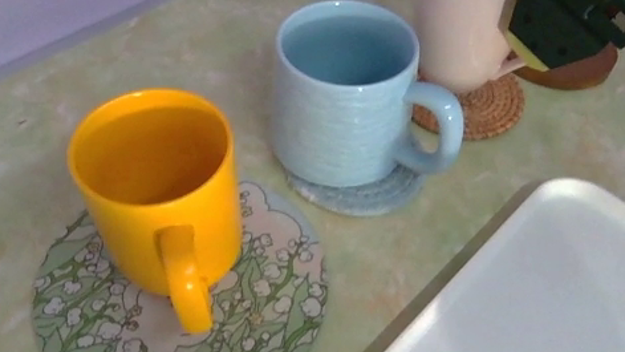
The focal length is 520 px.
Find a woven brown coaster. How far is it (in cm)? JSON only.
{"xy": [488, 112], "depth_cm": 41.5}
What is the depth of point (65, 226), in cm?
34.8
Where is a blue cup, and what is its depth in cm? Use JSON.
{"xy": [341, 88], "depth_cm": 30.0}
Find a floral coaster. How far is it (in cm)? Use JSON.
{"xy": [243, 347], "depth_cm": 30.5}
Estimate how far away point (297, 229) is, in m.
0.354
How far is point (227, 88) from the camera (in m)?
0.432
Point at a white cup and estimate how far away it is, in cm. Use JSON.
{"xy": [461, 0], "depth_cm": 31.5}
